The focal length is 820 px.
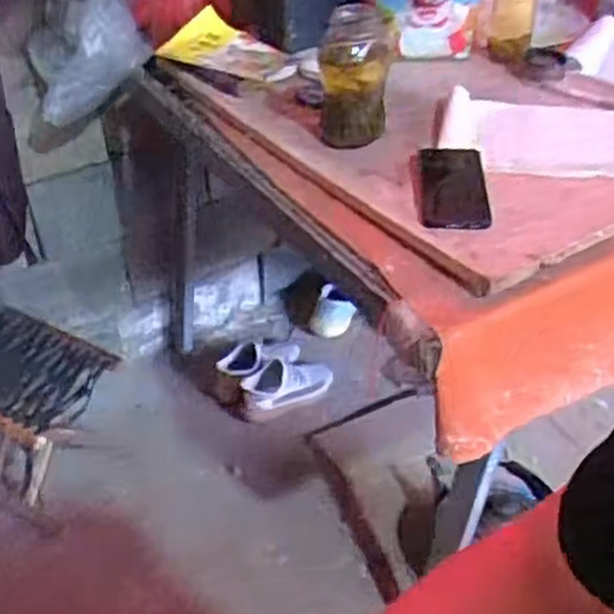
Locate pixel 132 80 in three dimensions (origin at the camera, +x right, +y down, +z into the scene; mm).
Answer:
(-314, -408, 1476)

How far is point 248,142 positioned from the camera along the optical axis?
1.173m

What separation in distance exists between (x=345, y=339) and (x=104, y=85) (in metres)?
0.845

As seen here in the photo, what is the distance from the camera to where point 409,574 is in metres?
1.547

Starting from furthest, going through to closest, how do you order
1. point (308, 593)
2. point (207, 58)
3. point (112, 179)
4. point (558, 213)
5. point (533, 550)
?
point (112, 179)
point (308, 593)
point (207, 58)
point (558, 213)
point (533, 550)

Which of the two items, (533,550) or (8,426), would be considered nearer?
(533,550)

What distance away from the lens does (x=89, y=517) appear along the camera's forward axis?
152.8cm

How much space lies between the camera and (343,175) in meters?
1.082

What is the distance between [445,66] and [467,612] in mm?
1065

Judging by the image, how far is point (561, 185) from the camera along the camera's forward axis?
105.3 cm

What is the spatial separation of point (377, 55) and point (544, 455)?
3.332ft

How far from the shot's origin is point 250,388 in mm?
1804

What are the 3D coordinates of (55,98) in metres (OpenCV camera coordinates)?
(-0.434, -0.360, 1.408)

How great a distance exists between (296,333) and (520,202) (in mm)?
1097

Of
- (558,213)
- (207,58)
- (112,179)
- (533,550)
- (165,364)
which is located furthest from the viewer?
(165,364)

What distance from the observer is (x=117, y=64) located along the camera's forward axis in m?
1.428

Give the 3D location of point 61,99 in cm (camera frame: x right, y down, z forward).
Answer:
(-42.8, -36.1, 142.3)

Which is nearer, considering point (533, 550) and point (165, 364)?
point (533, 550)

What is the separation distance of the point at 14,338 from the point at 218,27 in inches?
28.50

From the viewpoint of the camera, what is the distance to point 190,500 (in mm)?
1567

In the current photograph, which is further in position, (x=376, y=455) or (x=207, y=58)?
(x=376, y=455)

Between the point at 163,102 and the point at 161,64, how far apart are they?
6.6 cm

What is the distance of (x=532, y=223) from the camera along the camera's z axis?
98.2 cm
